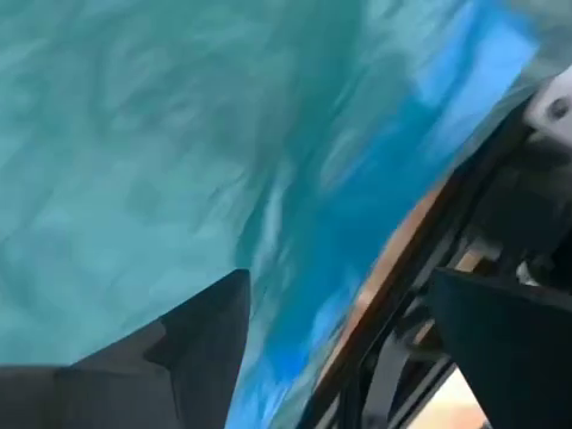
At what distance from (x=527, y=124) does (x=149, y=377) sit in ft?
0.54

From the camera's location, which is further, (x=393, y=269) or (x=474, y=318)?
(x=393, y=269)

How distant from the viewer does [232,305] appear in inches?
3.50

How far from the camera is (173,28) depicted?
0.448 feet

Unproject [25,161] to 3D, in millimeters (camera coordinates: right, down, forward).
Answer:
(-101, -21, 153)

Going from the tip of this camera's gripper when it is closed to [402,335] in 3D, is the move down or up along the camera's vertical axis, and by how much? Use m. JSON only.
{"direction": "down", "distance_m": 0.046}

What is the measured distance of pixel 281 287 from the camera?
0.635ft

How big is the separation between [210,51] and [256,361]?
0.16 metres

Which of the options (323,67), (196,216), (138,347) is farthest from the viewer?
(196,216)

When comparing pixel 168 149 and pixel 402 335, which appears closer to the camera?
pixel 168 149

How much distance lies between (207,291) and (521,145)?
0.14 metres

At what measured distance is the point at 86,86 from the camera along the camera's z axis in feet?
0.47

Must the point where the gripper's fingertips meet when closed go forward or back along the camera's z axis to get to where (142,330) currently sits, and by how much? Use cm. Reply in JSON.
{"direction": "back", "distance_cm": 3.5}

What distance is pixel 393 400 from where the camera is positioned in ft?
0.75

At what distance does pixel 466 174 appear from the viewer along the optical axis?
16.7cm

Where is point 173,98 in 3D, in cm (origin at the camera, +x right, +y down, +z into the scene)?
(-4.2, -4.4, 14.7)

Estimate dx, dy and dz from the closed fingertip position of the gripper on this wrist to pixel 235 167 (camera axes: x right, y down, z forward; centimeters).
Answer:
(-3.6, -3.9, 5.4)

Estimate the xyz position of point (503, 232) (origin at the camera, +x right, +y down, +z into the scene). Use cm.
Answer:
(9.7, 0.8, 16.6)

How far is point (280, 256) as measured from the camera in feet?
0.61

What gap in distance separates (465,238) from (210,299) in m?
0.13

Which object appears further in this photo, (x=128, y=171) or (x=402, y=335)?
(x=402, y=335)

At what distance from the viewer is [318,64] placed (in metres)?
0.15

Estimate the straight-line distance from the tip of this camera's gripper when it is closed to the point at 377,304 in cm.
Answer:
10.4

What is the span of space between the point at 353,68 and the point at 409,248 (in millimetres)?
92

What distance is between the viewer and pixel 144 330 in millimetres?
73

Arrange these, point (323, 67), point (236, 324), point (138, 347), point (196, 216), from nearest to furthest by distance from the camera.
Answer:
point (138, 347)
point (236, 324)
point (323, 67)
point (196, 216)

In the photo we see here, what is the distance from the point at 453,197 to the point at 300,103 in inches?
3.19
